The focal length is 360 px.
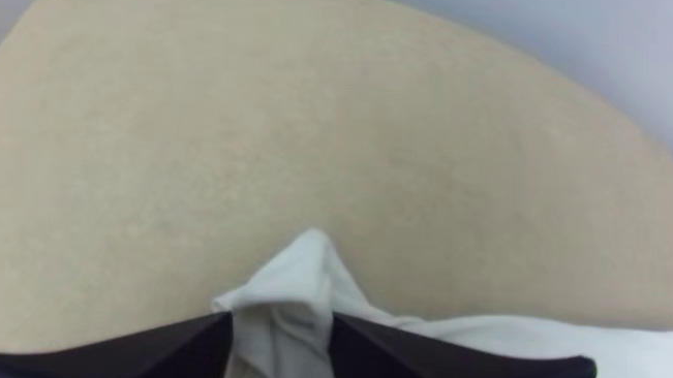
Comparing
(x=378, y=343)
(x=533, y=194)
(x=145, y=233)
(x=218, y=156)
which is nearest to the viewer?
(x=378, y=343)

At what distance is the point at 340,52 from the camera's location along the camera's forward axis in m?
0.198

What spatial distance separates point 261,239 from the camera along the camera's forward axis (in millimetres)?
143

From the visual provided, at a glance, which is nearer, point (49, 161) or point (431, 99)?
point (49, 161)

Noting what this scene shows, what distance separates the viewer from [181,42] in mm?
180

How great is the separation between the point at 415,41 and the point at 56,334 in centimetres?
25.6

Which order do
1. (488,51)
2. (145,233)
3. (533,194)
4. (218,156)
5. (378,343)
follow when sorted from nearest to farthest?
(378,343), (145,233), (218,156), (533,194), (488,51)

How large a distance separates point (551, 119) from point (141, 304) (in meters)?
0.274

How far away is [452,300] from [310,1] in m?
0.198

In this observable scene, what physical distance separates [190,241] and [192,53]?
0.109 m

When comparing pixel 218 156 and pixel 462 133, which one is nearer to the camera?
pixel 218 156

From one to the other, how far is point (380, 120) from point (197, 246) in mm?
109

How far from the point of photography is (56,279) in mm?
114

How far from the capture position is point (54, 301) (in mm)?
110

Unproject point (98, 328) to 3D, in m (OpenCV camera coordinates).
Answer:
(-0.094, 0.055, 0.111)

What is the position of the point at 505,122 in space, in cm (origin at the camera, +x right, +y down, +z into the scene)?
(10.7, -4.4, 20.6)

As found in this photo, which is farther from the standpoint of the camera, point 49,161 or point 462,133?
point 462,133

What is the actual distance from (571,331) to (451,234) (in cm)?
9.0

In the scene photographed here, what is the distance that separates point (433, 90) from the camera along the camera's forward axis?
7.92 inches

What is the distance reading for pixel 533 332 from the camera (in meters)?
0.143

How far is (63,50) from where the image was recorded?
165 millimetres

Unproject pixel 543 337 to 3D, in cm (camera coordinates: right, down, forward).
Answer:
(10.5, 6.8, 14.3)

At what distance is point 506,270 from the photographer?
0.534 feet
